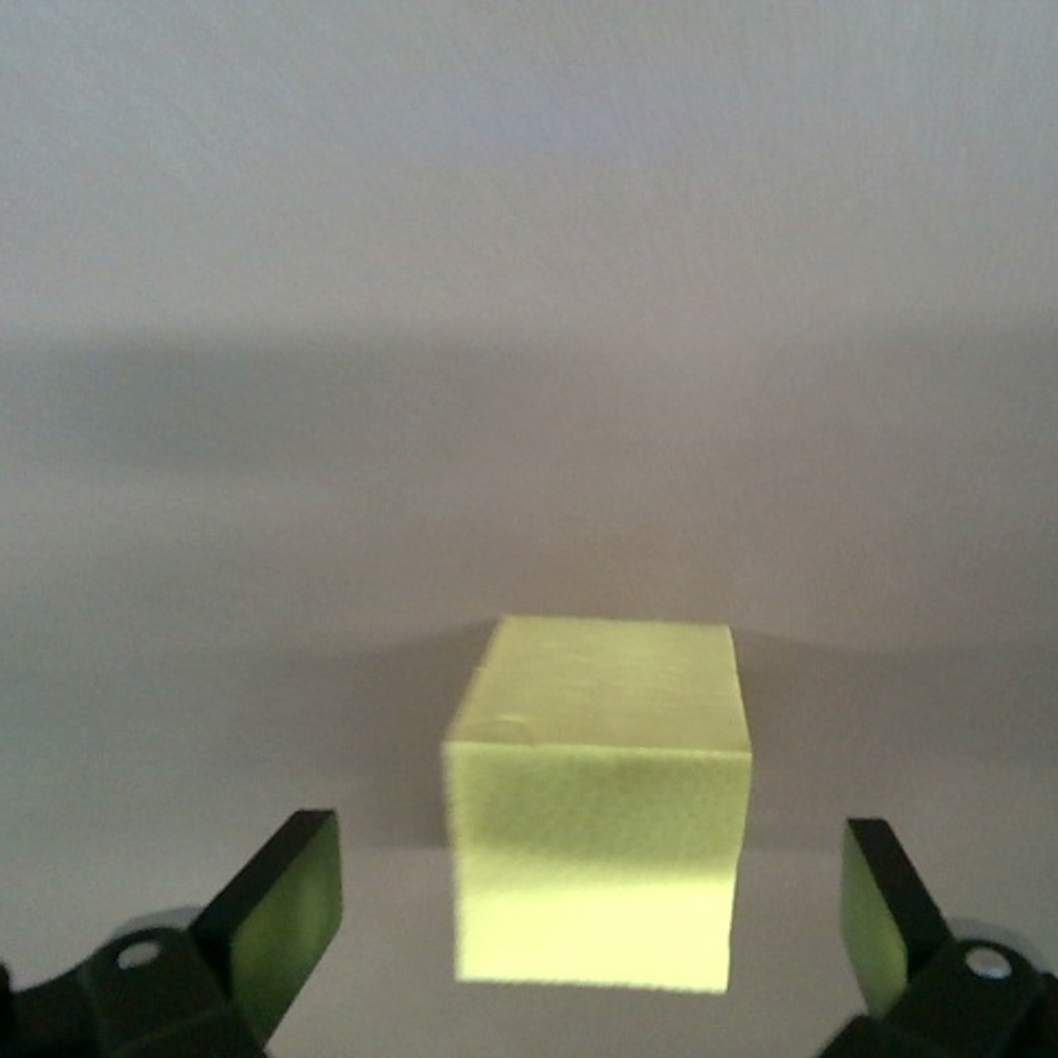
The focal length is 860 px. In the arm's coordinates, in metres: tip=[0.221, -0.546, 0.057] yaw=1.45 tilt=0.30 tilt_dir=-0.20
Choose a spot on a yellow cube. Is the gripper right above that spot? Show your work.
Yellow cube: pixel (594, 825)
Going straight down, the gripper lands at: (594, 839)
Offset right in the image: about 0.000 m
Offset up in the image: about 0.003 m
Image right, in the arm's axes = (cos(yaw), sin(yaw)) = (cos(1.45), sin(1.45)) = (0.121, 0.993)
Image up, in the arm's axes = (-sin(yaw), cos(yaw)) = (-0.993, 0.121)
Move = offset right * image right + offset up * image up = 0.000 * (0.121, 0.993) + 0.003 * (-0.993, 0.121) = (-0.003, 0.000) m
Goal = tip + move = (0.221, -0.546) + (-0.003, 0.000) = (0.218, -0.546) m
Distance to move = sqrt((-0.003)^2 + 0.000^2) = 0.003 m
Lined up (within 0.02 m)? 0.003 < 0.02, so yes
